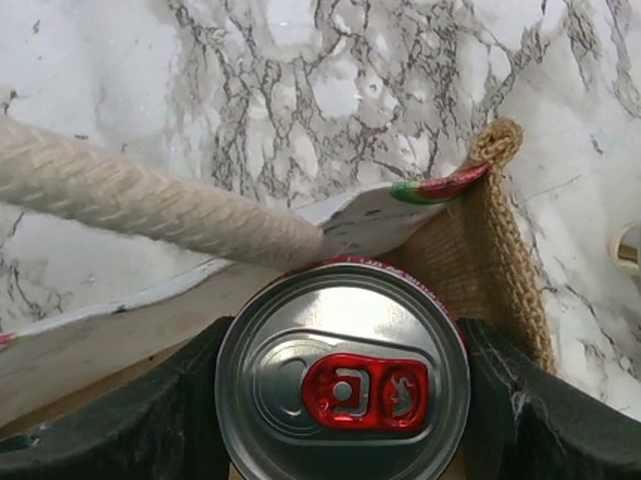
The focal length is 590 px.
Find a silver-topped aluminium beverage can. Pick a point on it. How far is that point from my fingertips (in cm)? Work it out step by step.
Where the fingertips would meet: pixel (350, 328), depth ~ 14.9 cm
Silver-topped aluminium beverage can: pixel (342, 373), depth ~ 11.6 cm
Forward = object depth - fingertip depth = 11.6 - 14.9 = -3.3 cm
Right of the fingertips ~ 0.0 cm
Down from the fingertips ~ 0.5 cm
Total distance = sqrt(forward**2 + right**2 + down**2) = sqrt((-3.3)**2 + 0.0**2 + 0.5**2) = 3.3 cm
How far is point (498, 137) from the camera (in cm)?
11.9
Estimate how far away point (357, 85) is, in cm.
27.9
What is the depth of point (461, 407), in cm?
11.7
